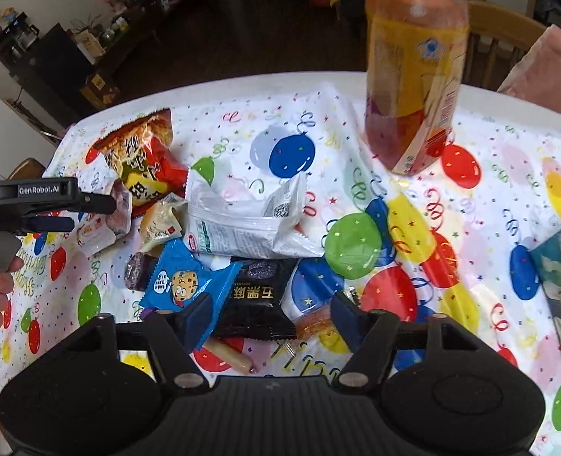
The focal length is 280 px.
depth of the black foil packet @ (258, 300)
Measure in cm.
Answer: Roughly 17.7 centimeters from the viewpoint.
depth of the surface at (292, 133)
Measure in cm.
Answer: Roughly 26.8 centimeters from the viewpoint.
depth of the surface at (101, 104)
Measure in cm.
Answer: Roughly 174.4 centimeters from the viewpoint.
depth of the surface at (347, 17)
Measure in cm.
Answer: Roughly 121.4 centimeters from the viewpoint.
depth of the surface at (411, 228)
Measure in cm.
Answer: Roughly 19.4 centimeters from the viewpoint.
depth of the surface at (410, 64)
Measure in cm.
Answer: Roughly 12.7 centimeters from the viewpoint.
